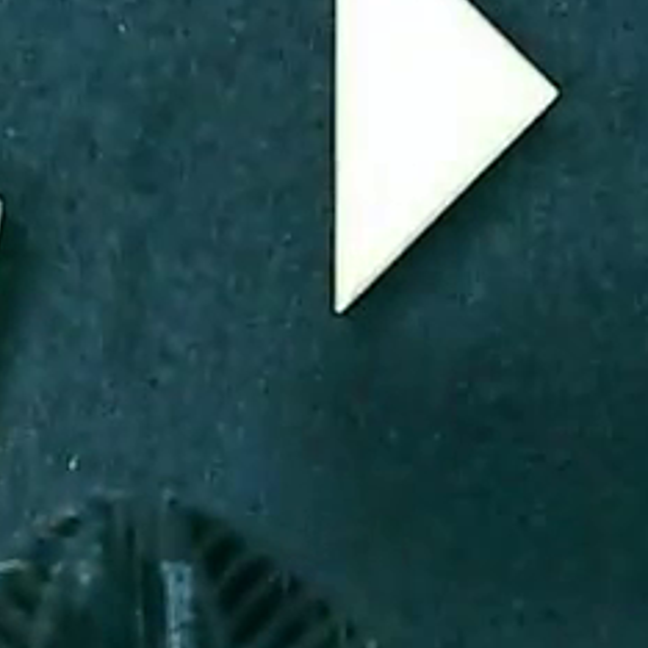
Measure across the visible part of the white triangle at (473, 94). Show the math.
Physical size: about 2.4 cm
Edge pixels: (336, 94), (555, 94)
Size in the image = 555 - 336 = 219 px
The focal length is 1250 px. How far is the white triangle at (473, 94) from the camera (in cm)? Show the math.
Depth = focal length * physical size / size in the image = 1250 * 2.4 / 219 = 13.7 cm
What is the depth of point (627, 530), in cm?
15.4
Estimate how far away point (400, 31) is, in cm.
14.1
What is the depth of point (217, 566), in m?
0.119
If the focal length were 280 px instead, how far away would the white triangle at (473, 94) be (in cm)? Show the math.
Depth = focal length * physical size / size in the image = 280 * 2.4 / 219 = 3.1 cm
